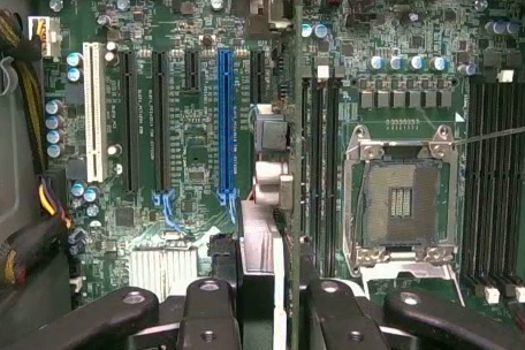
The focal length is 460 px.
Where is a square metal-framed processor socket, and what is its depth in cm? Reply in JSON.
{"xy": [398, 202], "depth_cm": 30.0}
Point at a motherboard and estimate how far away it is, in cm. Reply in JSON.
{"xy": [408, 68], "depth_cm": 29.2}
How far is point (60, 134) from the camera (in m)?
0.285
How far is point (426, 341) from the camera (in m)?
0.095
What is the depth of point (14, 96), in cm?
26.2
